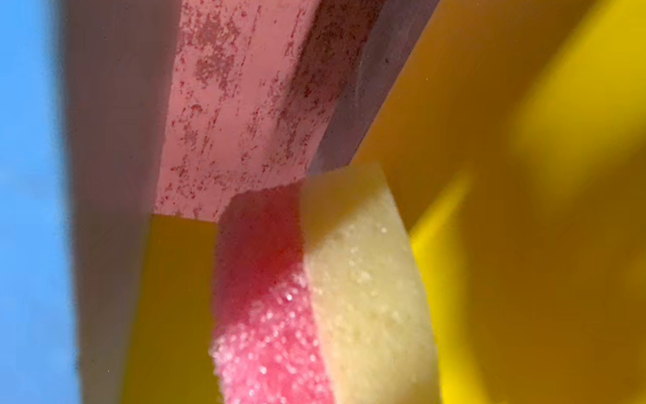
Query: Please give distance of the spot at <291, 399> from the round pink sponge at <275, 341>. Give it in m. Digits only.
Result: 0.008
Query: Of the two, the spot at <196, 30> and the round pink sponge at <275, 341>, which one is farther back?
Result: spot at <196, 30>
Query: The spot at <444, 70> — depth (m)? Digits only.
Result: 0.236
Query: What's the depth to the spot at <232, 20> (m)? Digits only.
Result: 0.399
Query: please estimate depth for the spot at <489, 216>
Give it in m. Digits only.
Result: 0.187
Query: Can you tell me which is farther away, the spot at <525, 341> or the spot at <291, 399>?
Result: spot at <525, 341>
